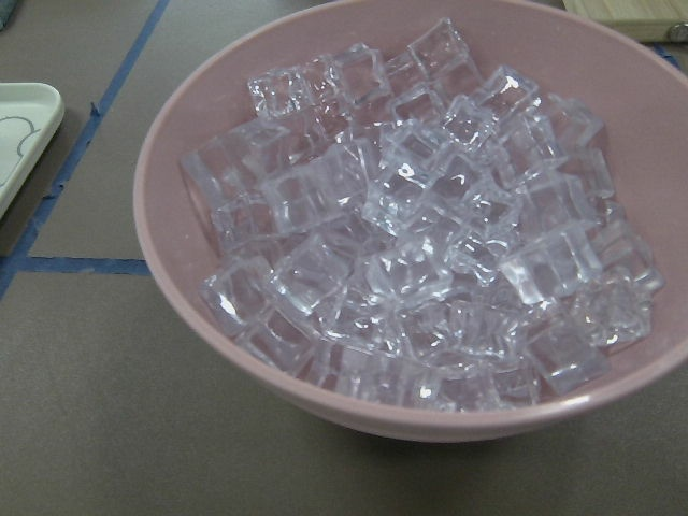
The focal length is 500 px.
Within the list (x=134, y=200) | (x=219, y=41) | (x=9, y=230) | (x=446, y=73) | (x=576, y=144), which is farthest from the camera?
(x=219, y=41)

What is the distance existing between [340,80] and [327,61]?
1.1 cm

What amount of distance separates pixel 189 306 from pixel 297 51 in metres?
0.151

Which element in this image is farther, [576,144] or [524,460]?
[576,144]

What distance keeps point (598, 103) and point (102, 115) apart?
12.38 inches

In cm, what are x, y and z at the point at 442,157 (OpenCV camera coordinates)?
(4.5, -4.8, 22.9)

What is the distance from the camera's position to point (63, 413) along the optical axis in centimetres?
22.5

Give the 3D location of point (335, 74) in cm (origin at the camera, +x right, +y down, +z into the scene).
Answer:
(-0.4, -9.1, 24.4)

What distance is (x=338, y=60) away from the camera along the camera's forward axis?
245 mm

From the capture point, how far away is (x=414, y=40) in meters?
0.256

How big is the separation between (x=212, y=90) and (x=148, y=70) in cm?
20.8

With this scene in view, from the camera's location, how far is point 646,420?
210mm

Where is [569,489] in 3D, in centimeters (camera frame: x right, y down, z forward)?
(8.8, 9.0, 19.6)

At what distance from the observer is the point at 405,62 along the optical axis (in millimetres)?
255

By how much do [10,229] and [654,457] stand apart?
34.8 centimetres

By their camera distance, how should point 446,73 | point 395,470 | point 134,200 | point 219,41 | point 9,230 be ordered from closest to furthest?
point 134,200 < point 395,470 < point 446,73 < point 9,230 < point 219,41

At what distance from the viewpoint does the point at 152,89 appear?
0.368m

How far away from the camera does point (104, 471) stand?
208 mm

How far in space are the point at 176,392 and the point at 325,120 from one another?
146mm

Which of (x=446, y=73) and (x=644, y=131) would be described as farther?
(x=446, y=73)

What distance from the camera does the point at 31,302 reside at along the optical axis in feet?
0.857

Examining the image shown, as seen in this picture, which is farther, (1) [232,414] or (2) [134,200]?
(1) [232,414]

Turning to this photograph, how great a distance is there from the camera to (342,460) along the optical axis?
20.6 centimetres
